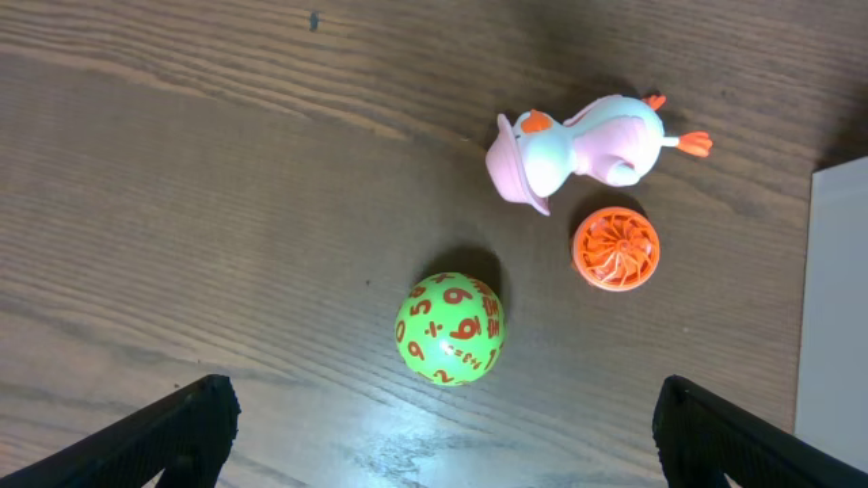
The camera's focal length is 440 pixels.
**Question:** State whether the orange toy appears to the right or left of the fingertips in the image.
**Answer:** right

**Question:** With the green ball as the goal, is the required motion of the orange toy to the left or to the right in the image?
**Answer:** left

**Question:** To land on the green ball, should the orange toy move up or down on screen?
**Answer:** down

